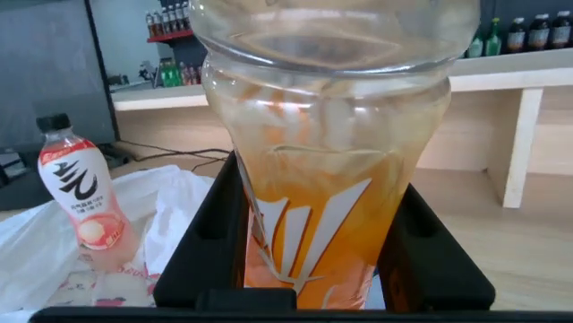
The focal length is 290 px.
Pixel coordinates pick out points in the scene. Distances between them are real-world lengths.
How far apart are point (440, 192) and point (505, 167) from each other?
92mm

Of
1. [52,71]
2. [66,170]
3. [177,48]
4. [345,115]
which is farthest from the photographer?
[177,48]

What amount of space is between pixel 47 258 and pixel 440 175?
0.591m

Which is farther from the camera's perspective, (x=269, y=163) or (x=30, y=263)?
(x=30, y=263)

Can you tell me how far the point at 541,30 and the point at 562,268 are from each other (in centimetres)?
92.0

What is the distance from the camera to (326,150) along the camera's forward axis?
7.1 centimetres

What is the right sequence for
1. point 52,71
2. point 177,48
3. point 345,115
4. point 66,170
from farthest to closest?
point 177,48
point 52,71
point 66,170
point 345,115

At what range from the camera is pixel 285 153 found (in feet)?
0.240

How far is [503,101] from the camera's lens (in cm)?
37.4

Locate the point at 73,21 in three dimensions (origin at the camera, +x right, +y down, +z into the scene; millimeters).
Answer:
(-402, -267, 557)

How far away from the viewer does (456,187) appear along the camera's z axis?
0.440 m

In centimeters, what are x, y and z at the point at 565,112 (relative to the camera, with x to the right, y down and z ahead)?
(35.5, -6.0, 36.4)

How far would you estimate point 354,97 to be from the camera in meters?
0.069

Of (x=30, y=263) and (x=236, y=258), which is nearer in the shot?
(x=236, y=258)

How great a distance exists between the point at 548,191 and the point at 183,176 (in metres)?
0.501

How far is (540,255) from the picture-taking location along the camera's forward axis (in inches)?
11.97

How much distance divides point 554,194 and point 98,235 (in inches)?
23.25

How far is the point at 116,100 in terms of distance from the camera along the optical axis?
1.988ft

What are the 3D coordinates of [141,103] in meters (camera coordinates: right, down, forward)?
(-0.279, -0.111, 0.572)

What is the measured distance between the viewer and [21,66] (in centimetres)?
60.2

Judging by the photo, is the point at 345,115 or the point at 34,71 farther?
the point at 34,71

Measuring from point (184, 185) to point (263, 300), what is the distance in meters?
0.353

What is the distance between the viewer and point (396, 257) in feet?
0.261
